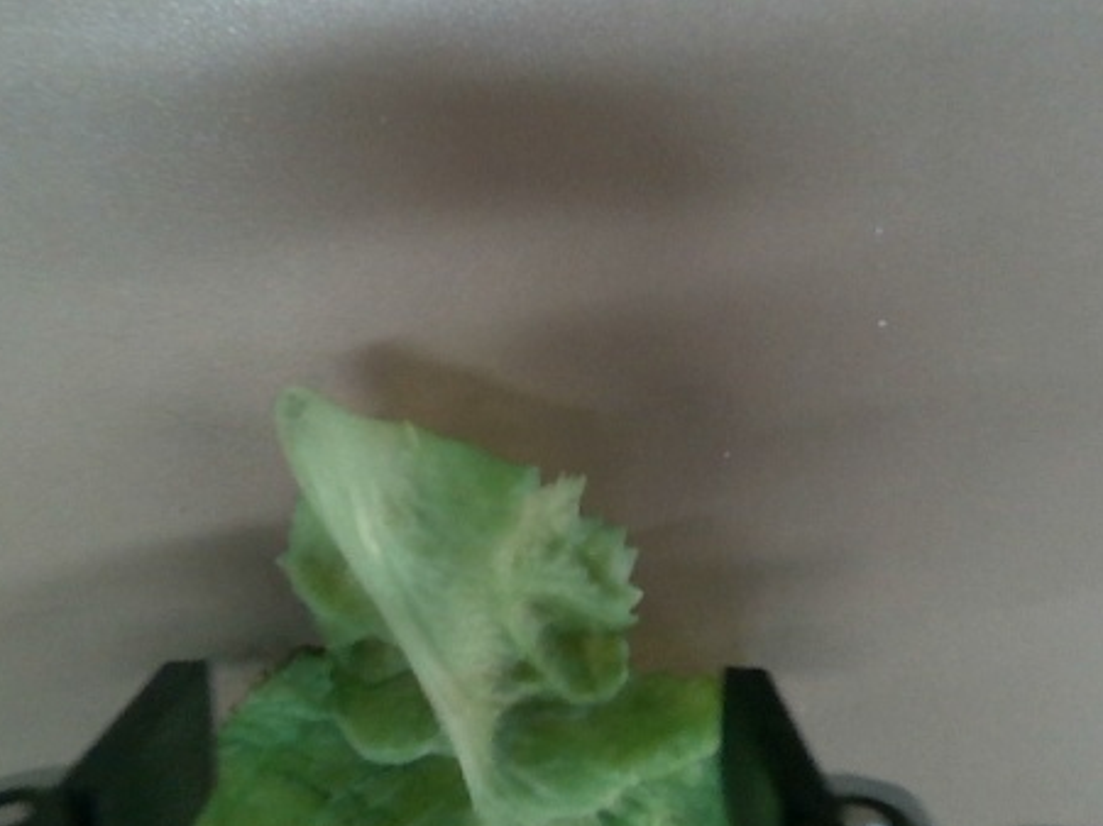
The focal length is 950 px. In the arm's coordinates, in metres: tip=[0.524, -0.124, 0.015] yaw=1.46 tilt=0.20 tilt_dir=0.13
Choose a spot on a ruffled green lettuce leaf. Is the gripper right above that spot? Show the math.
Ruffled green lettuce leaf: at (461, 597)
Spot straight below the gripper: (474, 697)
Offset right in the picture ≈ -0.001 m
Offset up in the picture ≈ 0.024 m
Picture right, in the arm's axes = (cos(yaw), sin(yaw)) = (cos(1.46), sin(1.46)) = (0.111, 0.994)
Picture up, in the arm's axes = (-sin(yaw), cos(yaw)) = (-0.994, 0.111)
Move = offset right · picture right + offset up · picture up = -0.001 · (0.111, 0.994) + 0.024 · (-0.994, 0.111) = (-0.024, 0.002) m
New position = tip + move = (0.524, -0.124) + (-0.024, 0.002) = (0.500, -0.122) m
Distance to move = √((-0.024)² + 0.002²) = 0.024 m
Lined up (within 0.02 m)? 0.024 ≥ 0.02, so no
